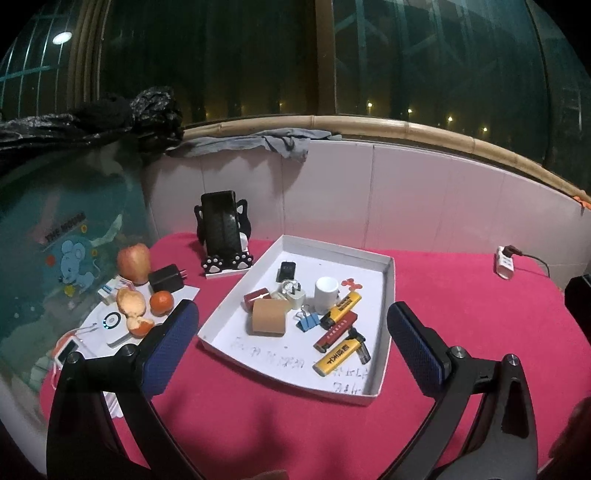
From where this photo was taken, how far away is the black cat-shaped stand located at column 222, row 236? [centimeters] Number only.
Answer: 45.6
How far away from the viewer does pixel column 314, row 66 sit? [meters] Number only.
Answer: 0.451
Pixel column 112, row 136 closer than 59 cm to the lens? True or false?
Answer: true
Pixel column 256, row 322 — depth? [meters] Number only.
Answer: 0.311
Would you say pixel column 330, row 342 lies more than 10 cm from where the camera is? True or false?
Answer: true
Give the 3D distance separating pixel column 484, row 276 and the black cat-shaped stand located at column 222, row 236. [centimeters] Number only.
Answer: 63.3
